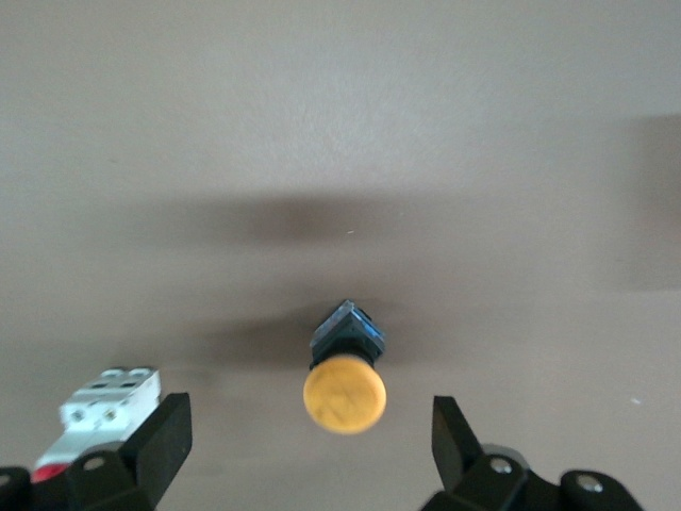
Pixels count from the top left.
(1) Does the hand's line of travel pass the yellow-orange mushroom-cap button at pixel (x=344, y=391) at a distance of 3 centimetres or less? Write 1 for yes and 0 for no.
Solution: 1
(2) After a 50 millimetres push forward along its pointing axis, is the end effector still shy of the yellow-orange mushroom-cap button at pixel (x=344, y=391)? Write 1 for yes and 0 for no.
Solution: 0
